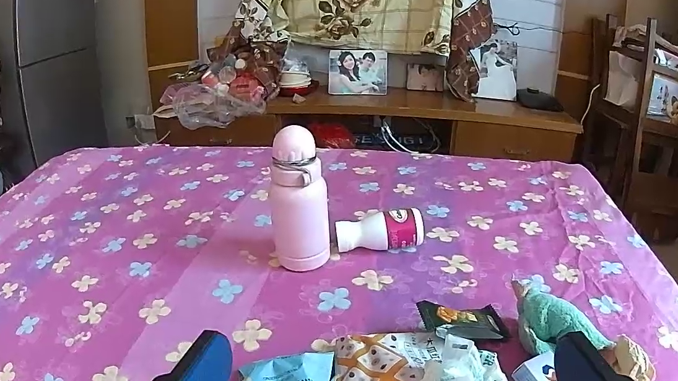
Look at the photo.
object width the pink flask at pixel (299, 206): 6.4 cm
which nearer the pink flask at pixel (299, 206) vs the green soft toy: the green soft toy
